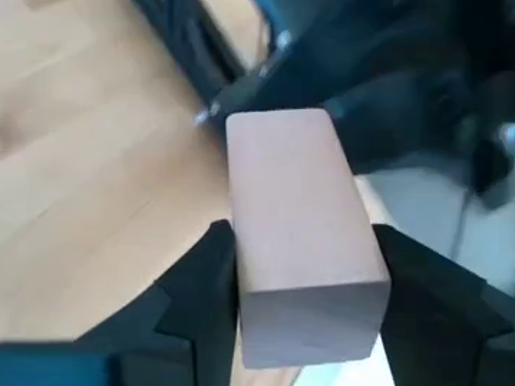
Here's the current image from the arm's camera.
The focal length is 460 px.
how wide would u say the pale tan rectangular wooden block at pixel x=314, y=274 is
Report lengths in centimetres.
It measures about 2.8 cm.
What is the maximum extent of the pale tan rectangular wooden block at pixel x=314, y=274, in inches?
Estimated 2.6 in.
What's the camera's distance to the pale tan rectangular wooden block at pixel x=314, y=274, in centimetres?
I'd estimate 8.9 cm.
